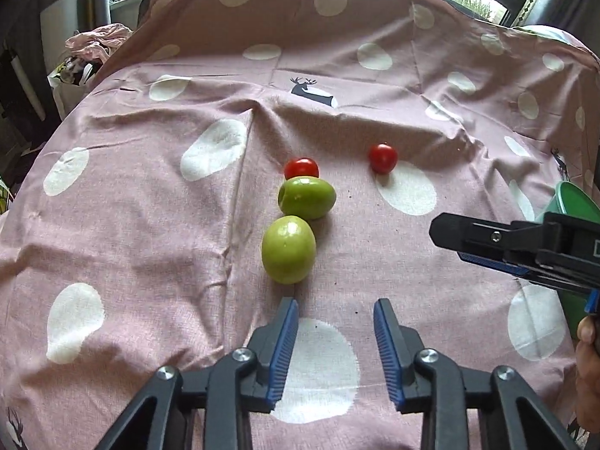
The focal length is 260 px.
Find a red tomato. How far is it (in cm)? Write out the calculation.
Location: (303, 166)
Opposite edges: (284, 169), (318, 167)
Size in the image = sqrt((318 - 284)^2 + (169 - 167)^2) = 34 px
True size: about 2.7 cm
Depth = focal length * true size / size in the image = 260 * 2.7 / 34 = 20.6 cm
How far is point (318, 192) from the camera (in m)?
0.183
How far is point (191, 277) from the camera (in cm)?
13.2
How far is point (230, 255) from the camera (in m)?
0.145
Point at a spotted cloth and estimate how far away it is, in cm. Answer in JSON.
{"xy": [130, 235], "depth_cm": 15.3}
